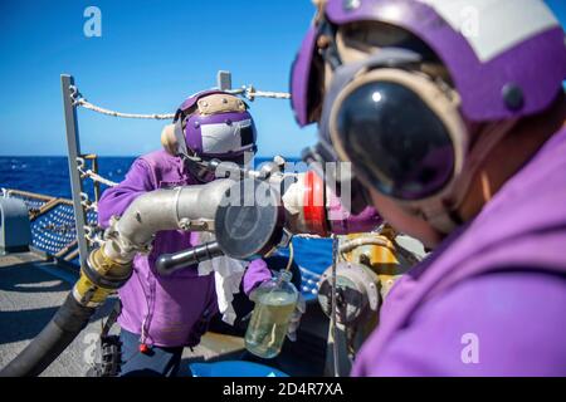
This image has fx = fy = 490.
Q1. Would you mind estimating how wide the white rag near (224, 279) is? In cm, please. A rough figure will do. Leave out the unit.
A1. 14

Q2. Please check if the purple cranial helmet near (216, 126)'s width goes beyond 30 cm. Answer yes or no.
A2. no

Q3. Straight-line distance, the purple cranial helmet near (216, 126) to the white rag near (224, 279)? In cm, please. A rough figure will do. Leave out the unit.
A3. 50

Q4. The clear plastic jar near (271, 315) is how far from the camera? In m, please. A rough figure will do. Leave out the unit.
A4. 1.33

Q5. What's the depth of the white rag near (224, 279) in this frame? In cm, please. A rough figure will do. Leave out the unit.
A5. 159

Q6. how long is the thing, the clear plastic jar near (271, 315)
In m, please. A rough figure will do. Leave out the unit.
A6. 0.24

